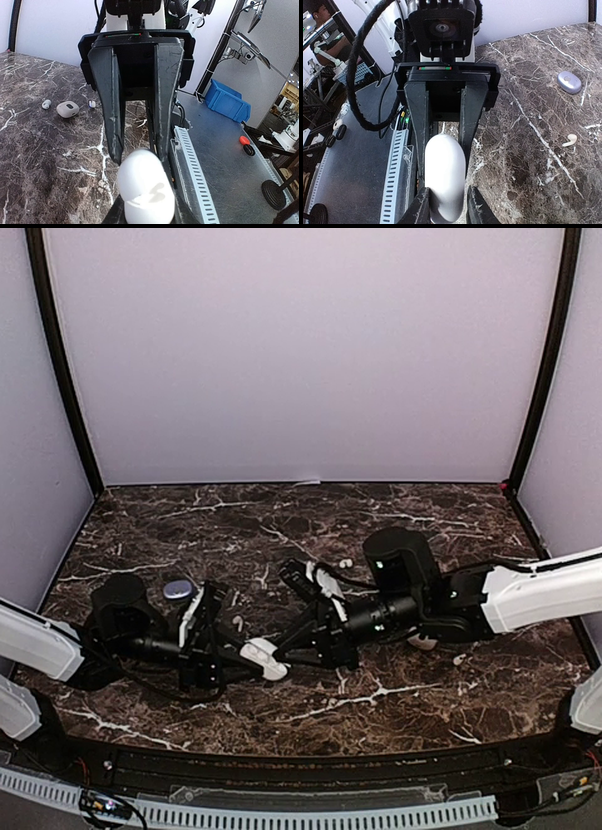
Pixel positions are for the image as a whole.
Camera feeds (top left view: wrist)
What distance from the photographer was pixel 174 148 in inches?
15.22

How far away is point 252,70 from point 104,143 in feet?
3.59

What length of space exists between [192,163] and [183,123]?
6.90 inches

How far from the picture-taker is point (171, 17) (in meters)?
0.20

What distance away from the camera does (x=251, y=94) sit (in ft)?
3.37

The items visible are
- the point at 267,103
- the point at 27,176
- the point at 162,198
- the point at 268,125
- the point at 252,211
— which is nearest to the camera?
the point at 162,198

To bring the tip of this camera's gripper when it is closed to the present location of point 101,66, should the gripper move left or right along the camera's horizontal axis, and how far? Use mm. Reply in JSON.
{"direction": "left", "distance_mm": 33}

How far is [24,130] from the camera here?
262mm

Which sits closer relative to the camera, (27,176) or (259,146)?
(27,176)

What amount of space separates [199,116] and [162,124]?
0.54 m

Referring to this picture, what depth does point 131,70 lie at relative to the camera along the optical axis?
13.8 centimetres

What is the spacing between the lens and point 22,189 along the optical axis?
6.82 inches

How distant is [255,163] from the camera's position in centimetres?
45.2

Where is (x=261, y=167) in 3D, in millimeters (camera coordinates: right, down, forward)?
(412, 195, 445)

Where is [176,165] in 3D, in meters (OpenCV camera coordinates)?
(0.068, 0.118, 0.338)

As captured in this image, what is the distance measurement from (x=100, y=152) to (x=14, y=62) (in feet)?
1.79

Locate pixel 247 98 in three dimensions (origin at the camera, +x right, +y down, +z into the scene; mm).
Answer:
(771, -110, 1045)

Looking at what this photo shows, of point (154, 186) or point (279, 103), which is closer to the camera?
point (154, 186)

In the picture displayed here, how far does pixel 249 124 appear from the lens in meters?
1.19

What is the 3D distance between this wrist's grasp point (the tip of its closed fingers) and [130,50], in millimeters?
105

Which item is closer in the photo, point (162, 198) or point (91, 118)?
point (162, 198)

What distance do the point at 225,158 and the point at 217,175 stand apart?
92 mm

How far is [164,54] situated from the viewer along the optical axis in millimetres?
105

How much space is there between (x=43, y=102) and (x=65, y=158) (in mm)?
194

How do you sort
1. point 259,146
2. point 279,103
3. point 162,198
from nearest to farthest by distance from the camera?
point 162,198 < point 259,146 < point 279,103

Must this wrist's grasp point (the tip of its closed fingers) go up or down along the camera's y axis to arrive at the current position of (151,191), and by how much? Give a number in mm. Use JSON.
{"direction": "up", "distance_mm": 19}

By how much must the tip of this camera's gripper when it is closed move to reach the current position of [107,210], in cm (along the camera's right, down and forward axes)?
(-6.0, 9.4, 11.6)
